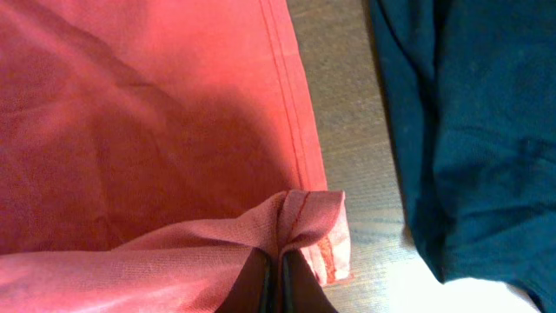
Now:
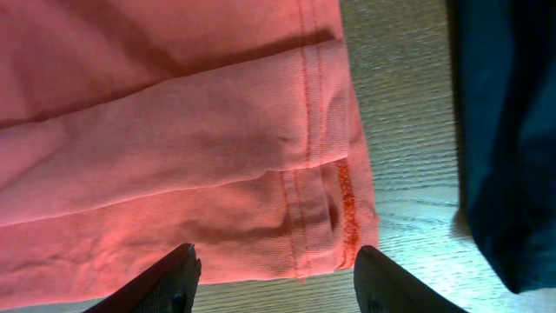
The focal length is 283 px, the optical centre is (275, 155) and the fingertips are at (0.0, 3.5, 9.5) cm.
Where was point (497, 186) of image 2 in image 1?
[425, 205]
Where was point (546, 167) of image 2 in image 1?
[451, 190]
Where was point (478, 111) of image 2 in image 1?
[406, 153]
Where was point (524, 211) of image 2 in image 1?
[442, 222]
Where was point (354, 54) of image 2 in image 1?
[320, 118]
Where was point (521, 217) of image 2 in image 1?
[441, 226]
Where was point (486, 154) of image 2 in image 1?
[417, 182]
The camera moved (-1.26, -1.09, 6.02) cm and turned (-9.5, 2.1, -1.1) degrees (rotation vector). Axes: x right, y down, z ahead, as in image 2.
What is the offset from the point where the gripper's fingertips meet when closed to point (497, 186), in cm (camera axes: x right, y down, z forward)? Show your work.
In image 1: (425, 205)
Lens distortion: small
Corrected for the turn = (425, 205) rotated by (9.5, -2.1, 1.1) degrees = (409, 160)
Shift in x = 409 - 497 = -88 px
Pixels from centre = 409 - 275 = 134 px
Depth = (focal length · move right - pixels from centre · move ahead) / shift = (283 · (-1.26) - 134 · 6.02) / (-88) = (-356.58 - 806.68) / (-88) = -1163.26 / (-88) = 13.2 cm
Right of the camera ≈ 10.5 cm
Down from the camera ≈ 1.5 cm
Offset = (right, down, depth) - fingertips = (10.5, 1.5, 13.2) - (0.0, 3.5, 9.5) = (10.5, -2.0, 3.7) cm
Would closing now pinch that exact spot? no
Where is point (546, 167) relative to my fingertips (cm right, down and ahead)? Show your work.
In image 1: (451, 190)
Lens distortion: small
Corrected for the turn = (451, 190) rotated by (9.5, -2.1, 1.1) degrees = (435, 146)
Shift in x = 435 - 546 = -111 px
Pixels from centre = 435 - 275 = 160 px
Depth = (focal length · move right - pixels from centre · move ahead) / shift = (283 · (-1.26) - 160 · 6.02) / (-111) = (-356.58 - 963.2) / (-111) = -1319.78 / (-111) = 11.9 cm
Right of the camera = (x - centre x) · depth / focal length = (546 - 275) · 11.9 / 283 = 11.4 cm
Down from the camera = (y - centre y) · depth / focal length = (167 - 155) · 11.9 / 283 = 0.5 cm
Offset = (right, down, depth) - fingertips = (11.4, 0.5, 11.9) - (0.0, 3.5, 9.5) = (11.4, -3.0, 2.4) cm
Would closing now pinch that exact spot? no
